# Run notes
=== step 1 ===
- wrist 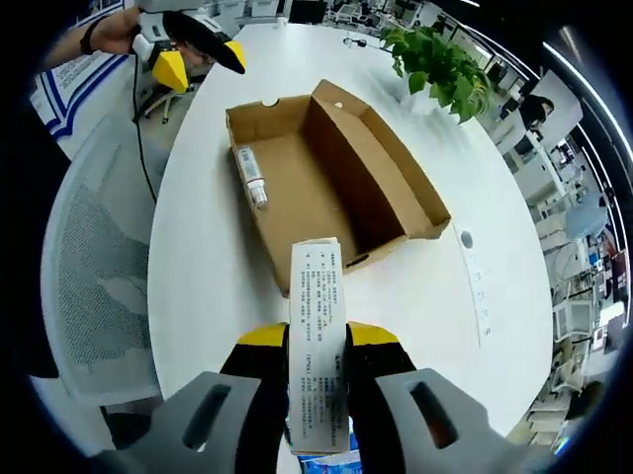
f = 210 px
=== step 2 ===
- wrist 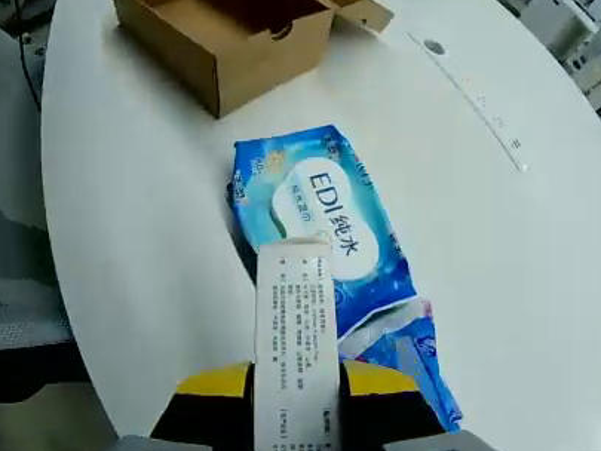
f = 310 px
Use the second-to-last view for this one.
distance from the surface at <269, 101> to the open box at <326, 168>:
25.4 centimeters
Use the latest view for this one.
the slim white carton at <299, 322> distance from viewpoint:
10.2 centimeters
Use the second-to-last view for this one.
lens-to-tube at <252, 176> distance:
29.1 centimeters
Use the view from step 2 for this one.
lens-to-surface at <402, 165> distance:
32.7 centimeters
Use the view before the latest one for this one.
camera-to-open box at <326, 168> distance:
35.3 centimeters
